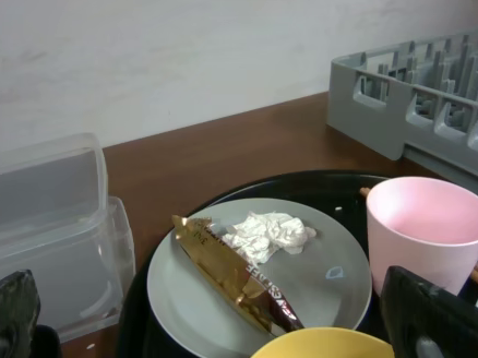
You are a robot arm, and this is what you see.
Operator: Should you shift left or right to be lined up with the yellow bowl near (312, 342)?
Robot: right
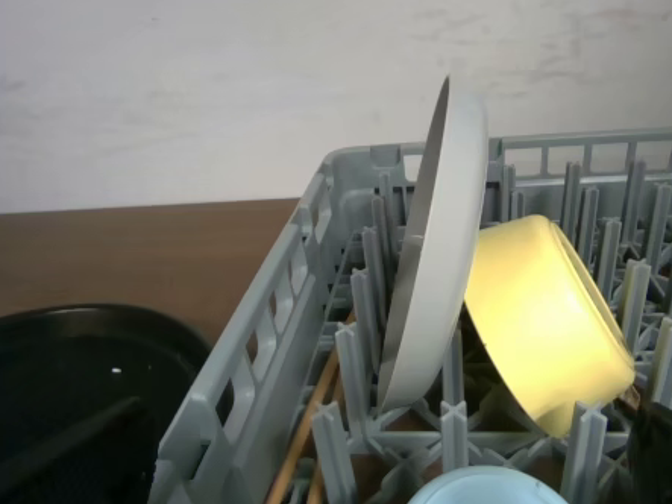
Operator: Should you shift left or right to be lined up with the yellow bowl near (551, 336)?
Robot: right
